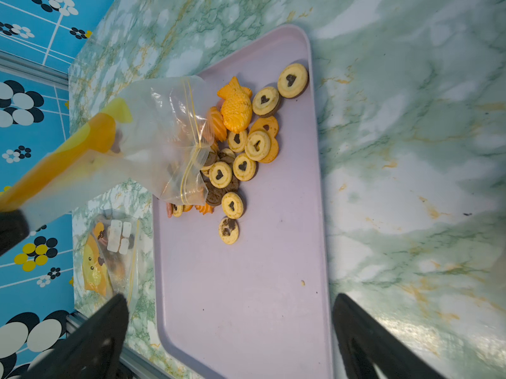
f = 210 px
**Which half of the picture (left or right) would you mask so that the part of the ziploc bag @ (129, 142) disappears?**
Left

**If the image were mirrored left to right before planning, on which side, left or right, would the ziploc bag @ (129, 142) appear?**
Right

